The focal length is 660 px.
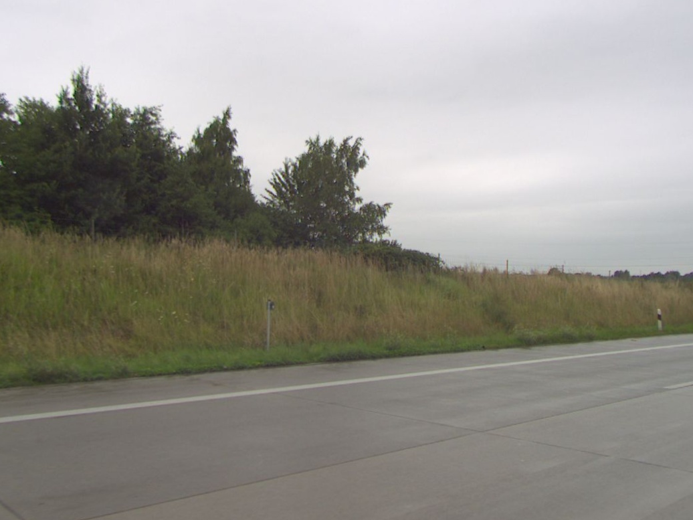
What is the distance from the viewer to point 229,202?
147 ft

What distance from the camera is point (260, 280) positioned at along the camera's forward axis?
21.8 m

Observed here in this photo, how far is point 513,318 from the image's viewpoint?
27216 mm

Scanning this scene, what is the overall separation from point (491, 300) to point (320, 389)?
18842 millimetres

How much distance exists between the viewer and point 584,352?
709 inches

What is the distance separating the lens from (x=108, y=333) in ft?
50.6

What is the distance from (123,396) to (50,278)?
28.8 feet

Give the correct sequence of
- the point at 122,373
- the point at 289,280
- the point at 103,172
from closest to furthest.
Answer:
the point at 122,373
the point at 289,280
the point at 103,172

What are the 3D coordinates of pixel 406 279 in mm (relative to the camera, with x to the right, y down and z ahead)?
(2419, 780, 27460)

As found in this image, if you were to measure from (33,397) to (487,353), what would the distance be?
451 inches

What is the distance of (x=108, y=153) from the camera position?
111 ft

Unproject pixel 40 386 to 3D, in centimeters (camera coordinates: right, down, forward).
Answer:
(-494, 196, 1030)

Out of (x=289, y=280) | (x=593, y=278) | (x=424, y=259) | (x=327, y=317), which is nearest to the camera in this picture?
(x=327, y=317)

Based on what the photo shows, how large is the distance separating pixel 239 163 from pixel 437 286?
2972 centimetres

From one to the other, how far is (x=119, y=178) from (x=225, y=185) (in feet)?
36.8

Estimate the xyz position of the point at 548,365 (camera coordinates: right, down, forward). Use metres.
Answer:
(4.23, 2.16, 14.30)

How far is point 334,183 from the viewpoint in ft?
147

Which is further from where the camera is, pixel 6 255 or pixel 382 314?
pixel 382 314

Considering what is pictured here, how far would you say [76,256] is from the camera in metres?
18.4

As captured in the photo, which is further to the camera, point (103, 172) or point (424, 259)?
point (103, 172)

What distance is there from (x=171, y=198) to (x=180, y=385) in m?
30.3

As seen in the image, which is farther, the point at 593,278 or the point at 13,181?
the point at 593,278

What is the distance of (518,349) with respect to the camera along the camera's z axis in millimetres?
18572
